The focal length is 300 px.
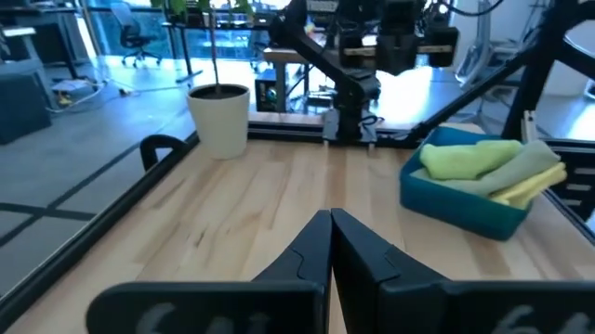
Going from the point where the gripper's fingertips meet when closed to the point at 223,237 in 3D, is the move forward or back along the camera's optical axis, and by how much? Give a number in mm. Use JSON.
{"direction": "forward", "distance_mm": 341}

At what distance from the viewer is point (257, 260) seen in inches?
16.26

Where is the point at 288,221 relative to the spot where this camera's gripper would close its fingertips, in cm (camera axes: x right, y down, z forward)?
(-2.9, 6.3, 37.5)

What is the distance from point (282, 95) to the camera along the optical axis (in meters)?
2.02

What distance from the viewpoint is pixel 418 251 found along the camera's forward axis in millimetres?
430

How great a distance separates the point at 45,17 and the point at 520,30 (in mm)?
5229

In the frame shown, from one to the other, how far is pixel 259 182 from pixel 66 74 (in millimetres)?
4914

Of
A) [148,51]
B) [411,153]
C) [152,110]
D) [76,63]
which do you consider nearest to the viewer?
[411,153]

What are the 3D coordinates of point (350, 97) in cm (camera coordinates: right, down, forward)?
(11.1, -15.9, 65.9)

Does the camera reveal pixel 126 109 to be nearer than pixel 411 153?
No

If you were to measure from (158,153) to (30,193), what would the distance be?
78.87 inches

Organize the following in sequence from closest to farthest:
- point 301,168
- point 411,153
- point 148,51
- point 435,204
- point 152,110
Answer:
point 435,204
point 301,168
point 411,153
point 152,110
point 148,51

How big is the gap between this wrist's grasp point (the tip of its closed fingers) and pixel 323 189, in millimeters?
459

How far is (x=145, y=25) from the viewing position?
4941 millimetres

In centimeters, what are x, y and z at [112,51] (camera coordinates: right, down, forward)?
(-317.4, -200.8, 502.3)

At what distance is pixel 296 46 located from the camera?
2.310ft

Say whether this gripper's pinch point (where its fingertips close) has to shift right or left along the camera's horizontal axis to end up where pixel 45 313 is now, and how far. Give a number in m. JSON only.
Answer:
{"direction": "left", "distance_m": 0.301}

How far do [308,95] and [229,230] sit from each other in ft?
7.59

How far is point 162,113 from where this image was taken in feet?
11.10

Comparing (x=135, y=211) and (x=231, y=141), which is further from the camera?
(x=231, y=141)

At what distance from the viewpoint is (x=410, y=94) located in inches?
143.58

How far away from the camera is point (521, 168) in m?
0.43

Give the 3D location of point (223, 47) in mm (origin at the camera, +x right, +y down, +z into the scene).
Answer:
(-1096, -1754, 4282)

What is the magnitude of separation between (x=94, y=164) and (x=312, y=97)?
1.86m

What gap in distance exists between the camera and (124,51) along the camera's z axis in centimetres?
505.2

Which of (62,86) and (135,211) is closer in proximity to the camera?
(135,211)

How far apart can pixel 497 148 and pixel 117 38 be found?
5974 millimetres
